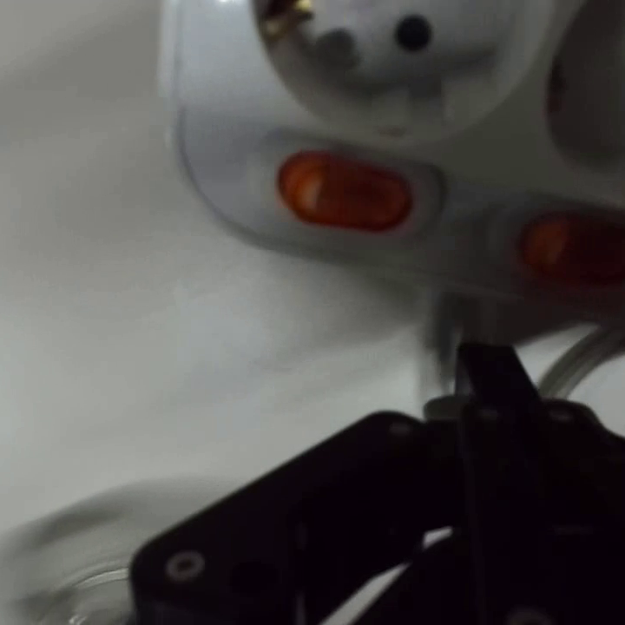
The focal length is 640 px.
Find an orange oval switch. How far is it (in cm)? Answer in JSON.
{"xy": [345, 192], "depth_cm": 11.2}
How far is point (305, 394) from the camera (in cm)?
18.6
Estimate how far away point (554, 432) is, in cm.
12.2
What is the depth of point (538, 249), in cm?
11.7
